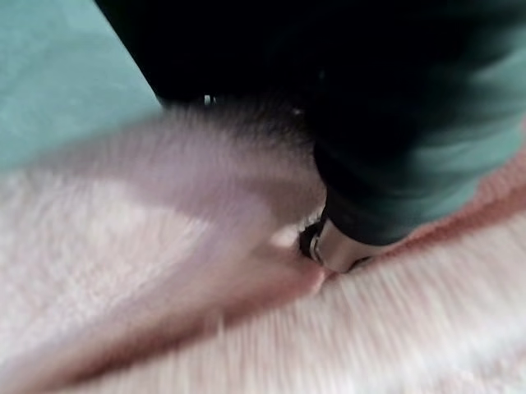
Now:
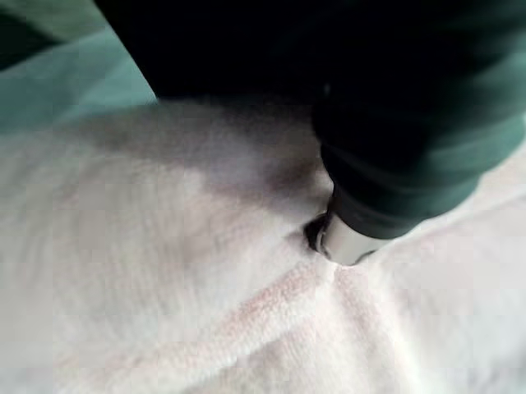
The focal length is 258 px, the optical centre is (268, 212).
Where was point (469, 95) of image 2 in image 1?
on the gripper
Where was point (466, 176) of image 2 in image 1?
on the gripper
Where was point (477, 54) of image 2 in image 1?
on the gripper
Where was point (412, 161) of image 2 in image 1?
on the gripper
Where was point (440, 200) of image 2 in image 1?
on the gripper
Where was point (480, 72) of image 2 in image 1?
on the gripper
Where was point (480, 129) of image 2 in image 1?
on the gripper
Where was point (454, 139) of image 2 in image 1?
on the gripper
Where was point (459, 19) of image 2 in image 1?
on the gripper
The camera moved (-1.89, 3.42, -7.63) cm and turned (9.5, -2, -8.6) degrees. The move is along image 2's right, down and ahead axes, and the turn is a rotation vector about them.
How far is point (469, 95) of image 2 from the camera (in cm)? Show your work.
Same point in image 1: it moves with the camera, so can't triangulate
Depth: about 4.3 cm
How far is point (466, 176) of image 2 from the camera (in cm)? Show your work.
Same point in image 1: it moves with the camera, so can't triangulate
Depth: about 5.5 cm
